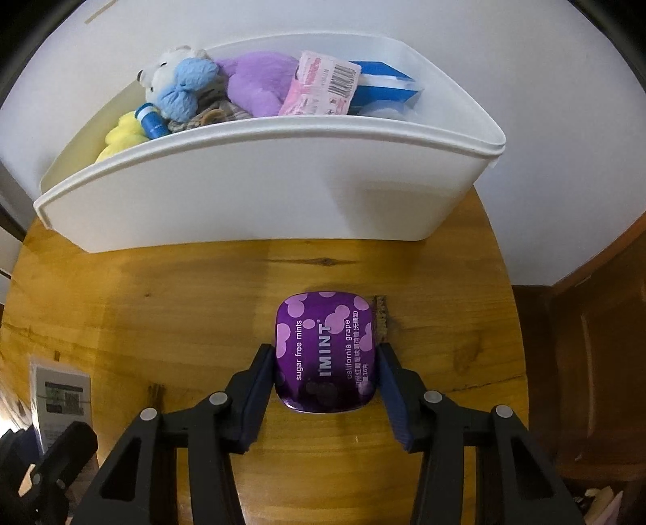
What gripper opening do I need for the purple mint tin?
1) 1.1 centimeters
2) 4.3 centimeters
3) 2.2 centimeters
=> 2)
Quick one: depth of the purple mint tin?
1) 9.8 centimeters
2) 4.6 centimeters
=> 1)
